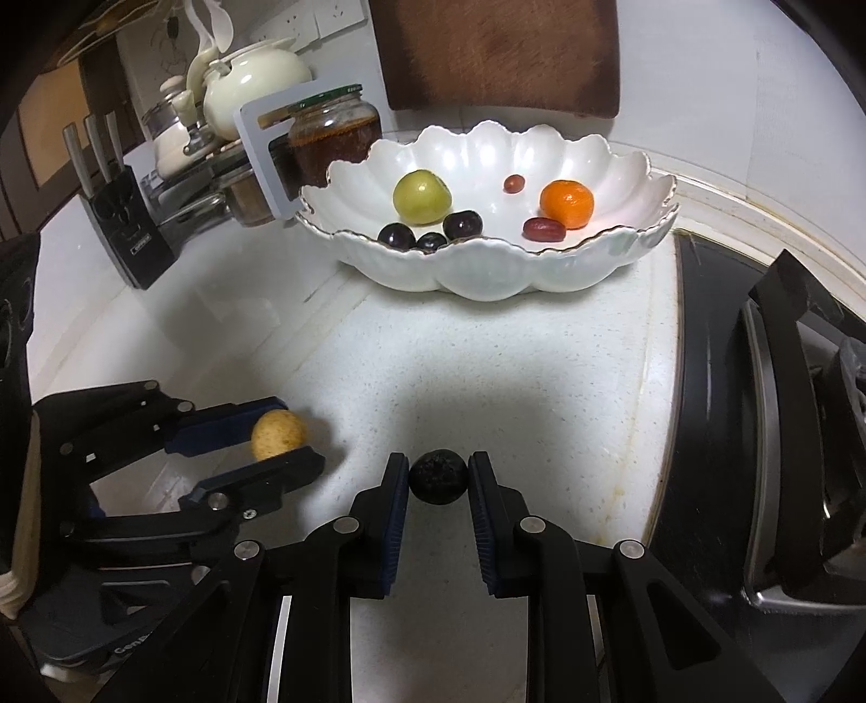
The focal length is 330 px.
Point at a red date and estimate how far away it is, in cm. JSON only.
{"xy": [543, 229], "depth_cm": 21.5}
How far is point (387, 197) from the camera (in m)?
0.28
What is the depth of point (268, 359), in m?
0.20
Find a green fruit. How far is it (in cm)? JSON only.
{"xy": [421, 196], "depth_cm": 23.5}
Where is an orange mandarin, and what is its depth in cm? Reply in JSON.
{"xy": [566, 203], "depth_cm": 21.5}
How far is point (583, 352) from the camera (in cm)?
16.9
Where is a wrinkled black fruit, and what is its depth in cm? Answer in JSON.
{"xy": [439, 476], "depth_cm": 11.3}
